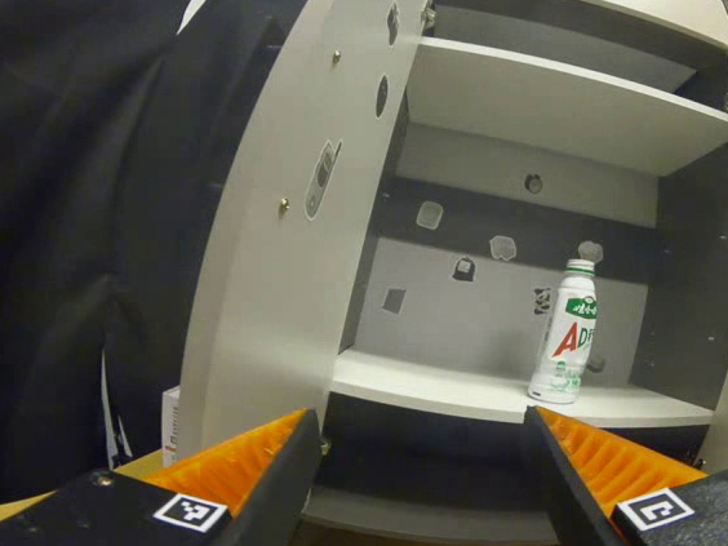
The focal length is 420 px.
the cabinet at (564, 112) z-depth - 52.7 centimetres
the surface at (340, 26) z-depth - 20.5 centimetres
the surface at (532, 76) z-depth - 45.5 centimetres
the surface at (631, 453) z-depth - 9.9 centimetres
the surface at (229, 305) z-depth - 18.3 centimetres
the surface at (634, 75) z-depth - 55.0 centimetres
